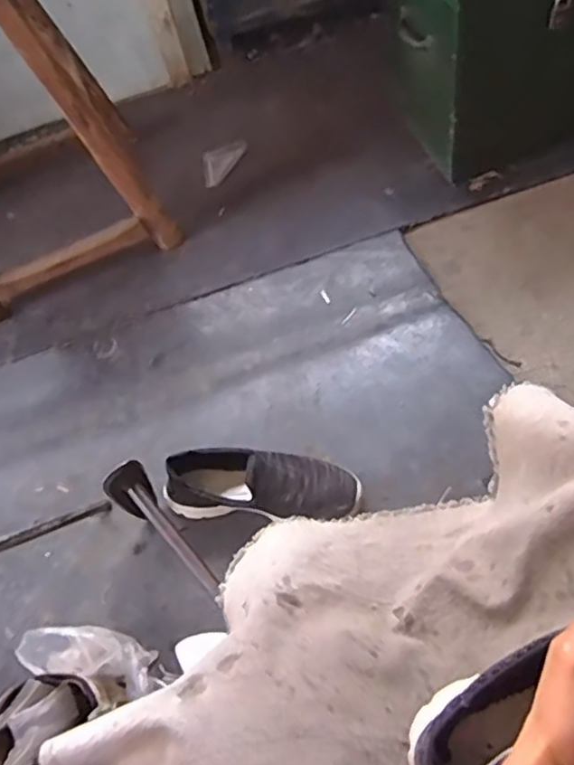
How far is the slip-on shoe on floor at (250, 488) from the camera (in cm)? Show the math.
Edge pixels: (165, 484), (362, 484)
Physical size ≈ 26.6 cm
Size in the image = 362 - 165 = 197 px
Focal length ≈ 670 px
Distance from the camera = focal length × physical size / size in the image = 670 × 26.6 / 197 = 90.5 cm
